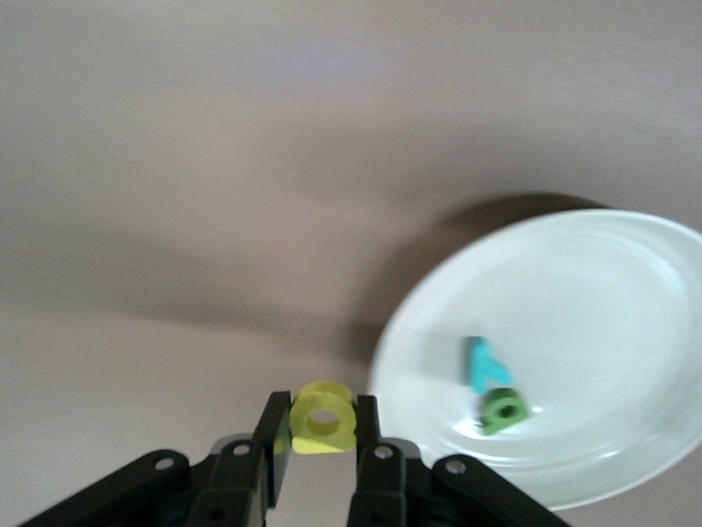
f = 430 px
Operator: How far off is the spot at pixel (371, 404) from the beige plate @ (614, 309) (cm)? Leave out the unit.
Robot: 15.9
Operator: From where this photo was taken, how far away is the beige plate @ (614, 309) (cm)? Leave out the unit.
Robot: 22.7
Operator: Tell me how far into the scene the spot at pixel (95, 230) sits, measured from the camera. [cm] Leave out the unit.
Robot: 20.9
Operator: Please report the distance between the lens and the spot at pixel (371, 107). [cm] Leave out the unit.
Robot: 18.8
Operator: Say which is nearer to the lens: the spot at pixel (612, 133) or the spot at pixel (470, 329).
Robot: spot at pixel (612, 133)
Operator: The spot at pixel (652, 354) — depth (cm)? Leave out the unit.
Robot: 23.8
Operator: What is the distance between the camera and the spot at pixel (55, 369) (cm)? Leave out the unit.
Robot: 24.4
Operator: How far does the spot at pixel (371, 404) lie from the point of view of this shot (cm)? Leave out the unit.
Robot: 14.7
